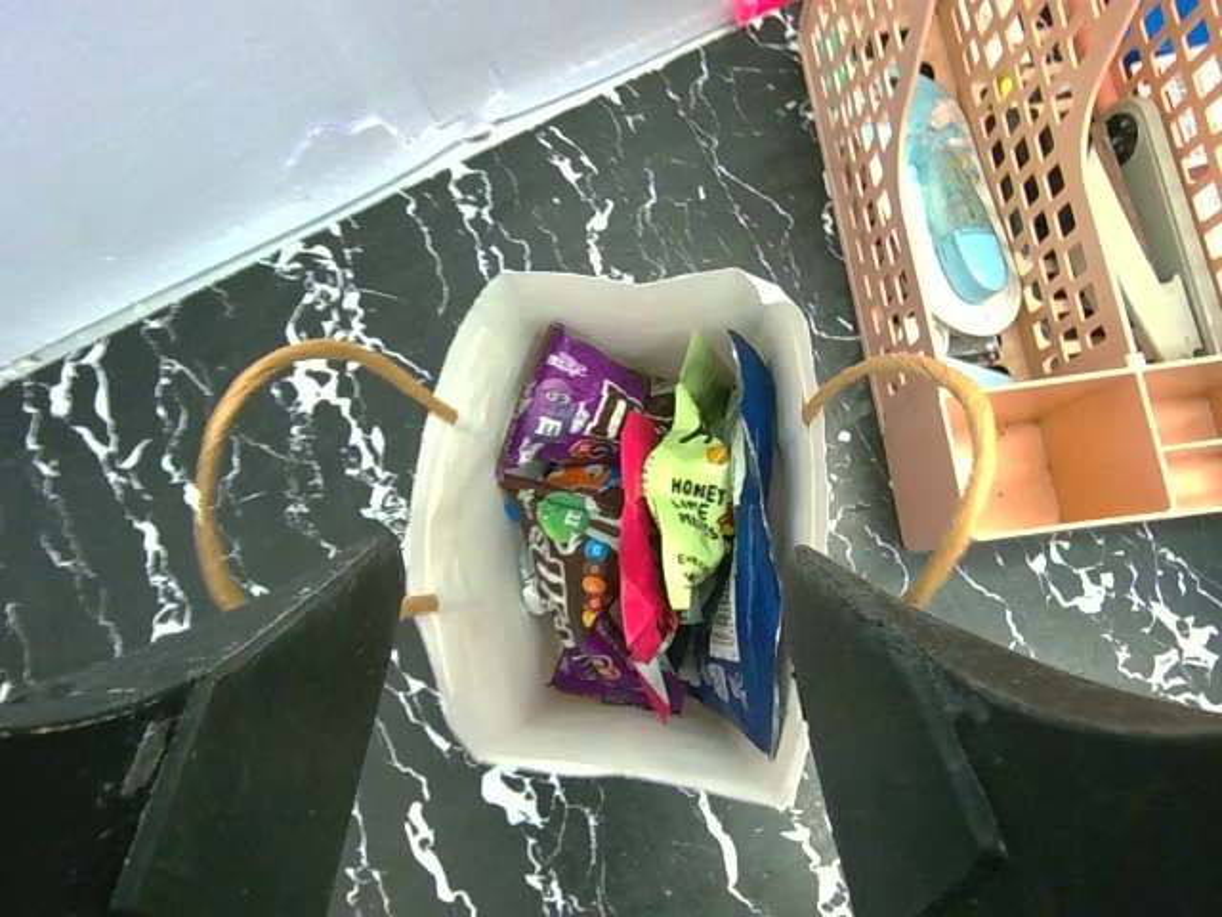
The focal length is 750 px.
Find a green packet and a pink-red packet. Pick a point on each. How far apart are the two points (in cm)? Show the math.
Green packet: pixel (684, 486), depth ≈ 26.1 cm
Pink-red packet: pixel (652, 621), depth ≈ 24.0 cm
Difference across the image ≈ 4.5 cm
Depth difference = 26.1 - 24.0 = 2.1 cm
Total distance = √(difference across the image² + depth difference²) = √(4.5² + 2.1²) = 5.0 cm
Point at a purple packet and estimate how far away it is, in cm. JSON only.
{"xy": [579, 396], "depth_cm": 27.6}
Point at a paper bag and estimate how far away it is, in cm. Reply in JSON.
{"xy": [493, 650], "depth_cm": 25.8}
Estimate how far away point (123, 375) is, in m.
0.456
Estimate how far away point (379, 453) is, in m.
0.431
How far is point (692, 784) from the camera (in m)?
0.195
